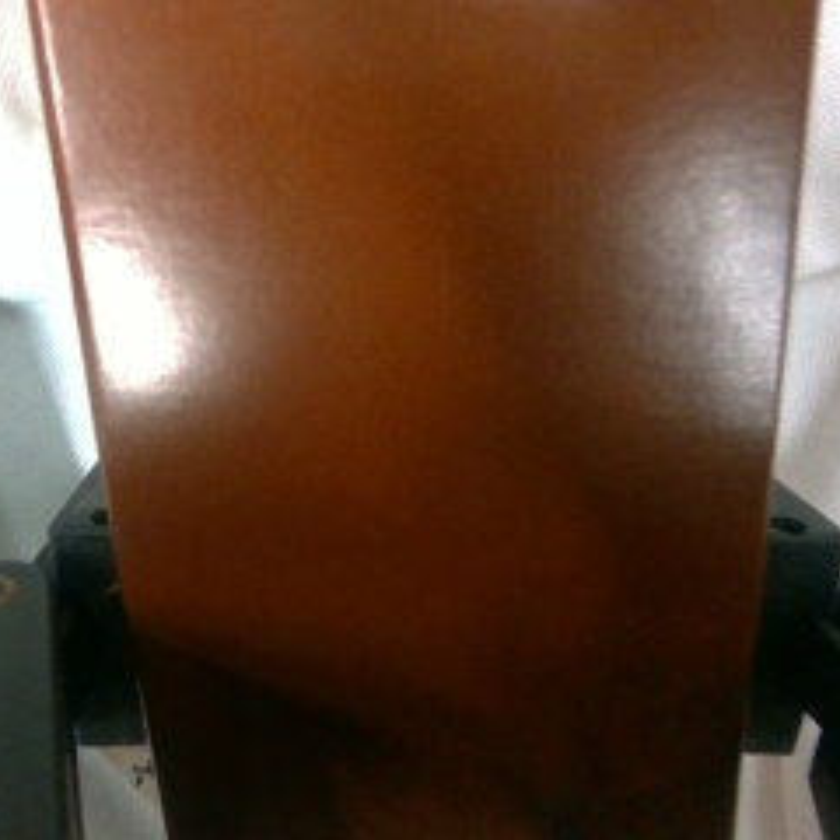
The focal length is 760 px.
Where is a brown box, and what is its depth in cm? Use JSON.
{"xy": [432, 383], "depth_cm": 6.0}
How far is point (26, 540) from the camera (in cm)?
13.1
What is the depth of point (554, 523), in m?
0.063
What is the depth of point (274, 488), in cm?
6.3
